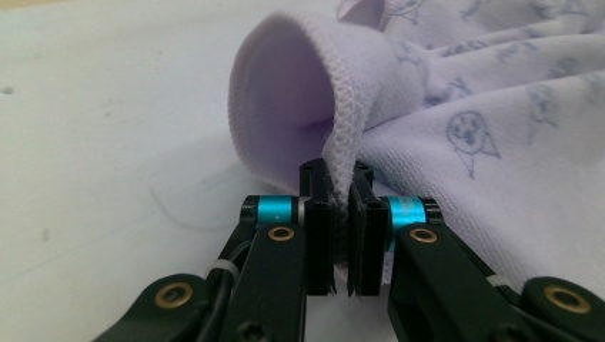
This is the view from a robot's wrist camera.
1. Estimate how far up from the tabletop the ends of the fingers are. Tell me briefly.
The tips are 0.034 m up.
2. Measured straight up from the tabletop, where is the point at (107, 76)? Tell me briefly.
It's 0.000 m up.
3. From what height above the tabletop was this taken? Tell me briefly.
The camera is at 0.127 m.
